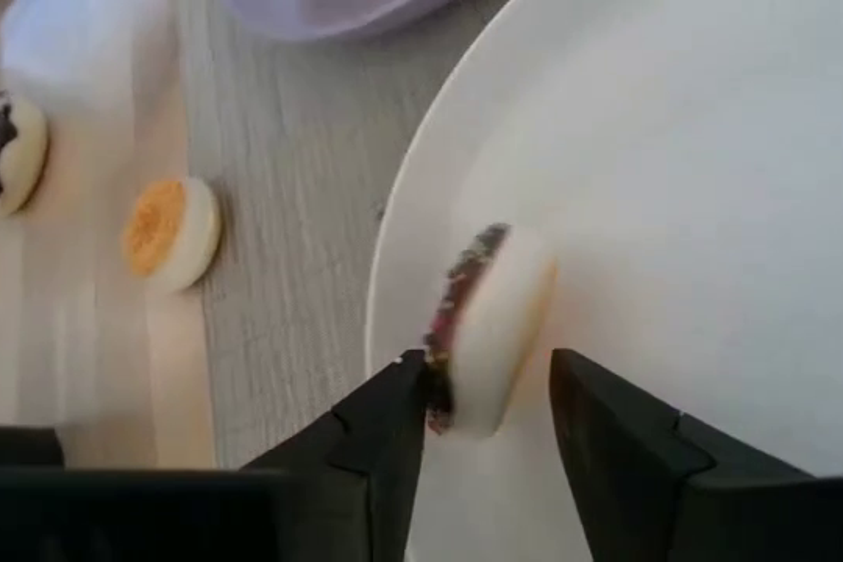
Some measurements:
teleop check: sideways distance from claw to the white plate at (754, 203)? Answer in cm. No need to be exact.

right: 6 centimetres

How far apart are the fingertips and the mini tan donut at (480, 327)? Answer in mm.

~15 millimetres

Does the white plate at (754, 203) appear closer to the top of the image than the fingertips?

yes

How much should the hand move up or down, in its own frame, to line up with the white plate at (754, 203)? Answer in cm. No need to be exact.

up: 3 centimetres

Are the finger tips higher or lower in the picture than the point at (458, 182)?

lower

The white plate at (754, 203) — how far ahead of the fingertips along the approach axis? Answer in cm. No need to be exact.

~2 centimetres

